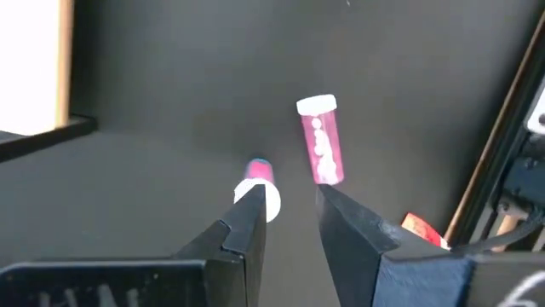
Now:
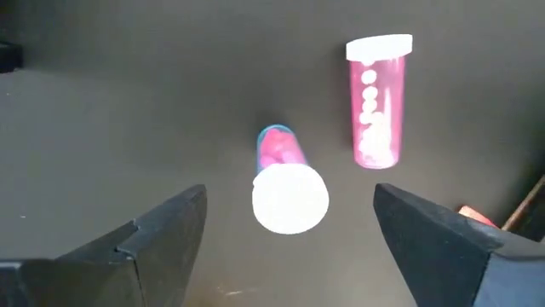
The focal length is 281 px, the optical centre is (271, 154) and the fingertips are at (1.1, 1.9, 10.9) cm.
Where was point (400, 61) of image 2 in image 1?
[332, 113]
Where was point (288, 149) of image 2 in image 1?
[261, 172]
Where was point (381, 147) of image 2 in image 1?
[330, 170]
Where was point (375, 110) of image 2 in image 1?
[323, 144]
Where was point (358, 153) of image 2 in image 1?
[317, 175]
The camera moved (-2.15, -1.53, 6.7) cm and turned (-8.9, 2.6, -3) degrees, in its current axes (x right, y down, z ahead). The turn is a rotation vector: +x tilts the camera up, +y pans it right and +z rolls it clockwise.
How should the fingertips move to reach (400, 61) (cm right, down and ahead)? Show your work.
In image 1: (332, 113)
Lens distortion: small
Without the rotation = (332, 113) rotated by (8.9, -2.6, 3) degrees = (324, 71)
Disparity in x = 324 - 400 = -76 px
Pixels from centre = 324 - 271 = 53 px
Depth = (focal length × move right - pixels from centre × move ahead) / disparity = (281 × (-2.15) - 53 × 6.7) / (-76) = (-604.15 - 355.1) / (-76) = -959.25 / (-76) = 12.6 cm
Right of the camera = (x - centre x) × depth / focal length = (400 - 271) × 12.6 / 281 = 5.8 cm
Down from the camera = (y - centre y) × depth / focal length = (61 - 154) × 12.6 / 281 = -4.2 cm
From the fingertips = (right, down, depth) - fingertips = (5.8, -4.2, 12.6) - (1.1, 1.9, 10.9) = (4.7, -6.1, 1.7) cm
Between the fingers? no
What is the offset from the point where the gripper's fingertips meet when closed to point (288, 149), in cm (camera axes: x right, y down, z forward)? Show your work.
In image 1: (261, 172)
Lens distortion: small
Without the rotation = (261, 172) rotated by (8.9, -2.6, 3) degrees = (248, 127)
Disparity in x = 248 - 288 = -40 px
Pixels from centre = 248 - 271 = -23 px
Depth = (focal length × move right - pixels from centre × move ahead) / disparity = (281 × (-2.15) - (-23) × 6.7) / (-40) = (-604.15 - (-154.1)) / (-40) = -450.05 / (-40) = 11.3 cm
Right of the camera = (x - centre x) × depth / focal length = (288 - 271) × 11.3 / 281 = 0.7 cm
Down from the camera = (y - centre y) × depth / focal length = (149 - 154) × 11.3 / 281 = -0.2 cm
From the fingertips = (right, down, depth) - fingertips = (0.7, -0.2, 11.3) - (1.1, 1.9, 10.9) = (-0.4, -2.1, 0.4) cm
Between the fingers? no
